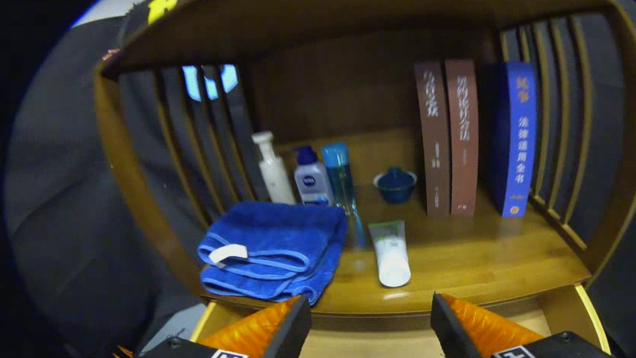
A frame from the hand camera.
Query: Depth of the surface at <360, 149> minus depth of the surface at <214, 65>? A rough figure will do.
Result: Approximately 11 centimetres
Query: Compute the depth of the surface at <333, 338> in camera coordinates. A rough figure will do.
Result: Approximately 29 centimetres
Query: depth from camera for the surface at <415, 167>
A rough figure will do.
Result: Approximately 49 centimetres
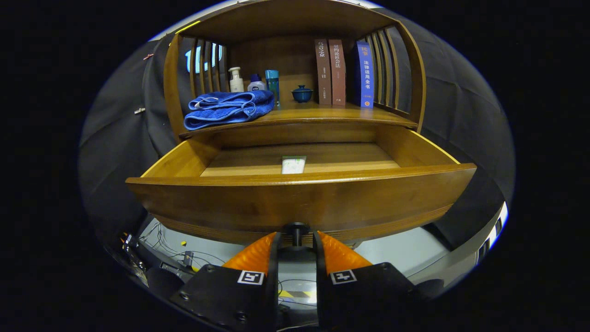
Query: Depth of the surface at <340, 108> minus depth of the surface at <181, 121>? A rough figure will do.
Result: Approximately 9 centimetres
Query: Compute the depth of the surface at <315, 192> in camera coordinates. A rough figure will do.
Result: Approximately 11 centimetres
Query: depth from camera for the surface at <368, 141>
A rough figure will do.
Result: Approximately 41 centimetres
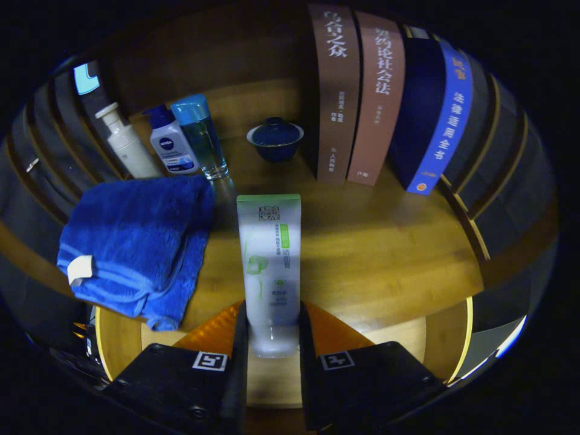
Query: Depth of the surface at <396, 126> minus depth of the surface at <139, 329>? A rough figure will do.
Result: Approximately 9 centimetres
Query: Compute the depth of the surface at <331, 166> in camera coordinates. A rough figure will do.
Result: Approximately 22 centimetres
Query: depth from camera for the surface at <281, 301>
A rough figure will do.
Result: Approximately 11 centimetres
